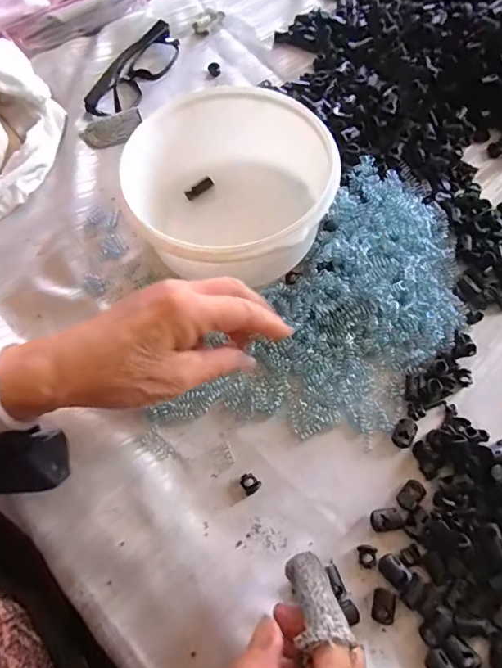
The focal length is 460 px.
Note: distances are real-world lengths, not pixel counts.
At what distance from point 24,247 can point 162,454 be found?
0.214 m

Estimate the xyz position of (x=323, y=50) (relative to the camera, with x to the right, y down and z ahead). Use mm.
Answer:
(76, -300, 473)

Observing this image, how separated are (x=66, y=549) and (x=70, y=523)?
1.6 centimetres

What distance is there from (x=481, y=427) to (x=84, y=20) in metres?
0.544

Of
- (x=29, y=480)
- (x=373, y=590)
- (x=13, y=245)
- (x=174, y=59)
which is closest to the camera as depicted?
(x=29, y=480)

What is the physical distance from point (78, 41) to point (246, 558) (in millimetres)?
517

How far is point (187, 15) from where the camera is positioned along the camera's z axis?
49.8 centimetres

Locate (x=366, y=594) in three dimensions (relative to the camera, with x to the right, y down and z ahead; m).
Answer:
(0.074, 0.167, 0.300)

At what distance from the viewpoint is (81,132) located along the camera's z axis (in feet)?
1.399

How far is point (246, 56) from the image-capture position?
484 millimetres

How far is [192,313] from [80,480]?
154 mm

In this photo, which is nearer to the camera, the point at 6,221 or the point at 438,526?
the point at 438,526

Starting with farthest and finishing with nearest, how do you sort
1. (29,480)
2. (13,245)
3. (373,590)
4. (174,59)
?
(174,59) → (13,245) → (373,590) → (29,480)

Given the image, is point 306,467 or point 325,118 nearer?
point 306,467

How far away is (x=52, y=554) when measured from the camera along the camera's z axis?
0.995 feet

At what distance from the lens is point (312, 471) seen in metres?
0.328

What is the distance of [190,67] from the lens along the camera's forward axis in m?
0.468

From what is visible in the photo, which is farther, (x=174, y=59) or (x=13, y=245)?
(x=174, y=59)

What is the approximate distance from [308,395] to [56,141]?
1.092ft

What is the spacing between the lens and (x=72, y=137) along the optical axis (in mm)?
426

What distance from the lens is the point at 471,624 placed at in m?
0.285

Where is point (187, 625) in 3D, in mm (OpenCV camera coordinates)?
(-39, 178, 286)

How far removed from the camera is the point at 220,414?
0.338 metres
